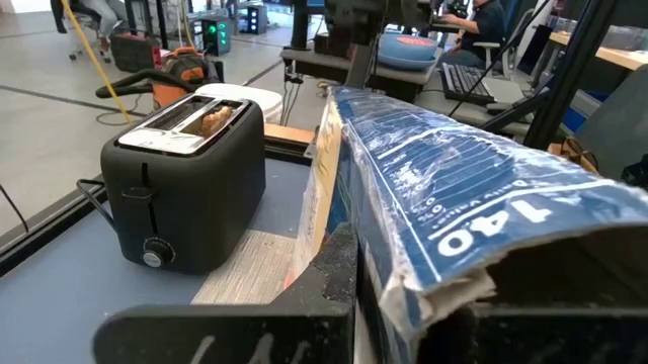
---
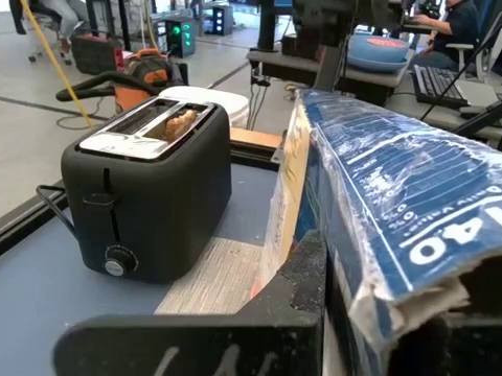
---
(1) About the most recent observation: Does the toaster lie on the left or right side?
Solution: left
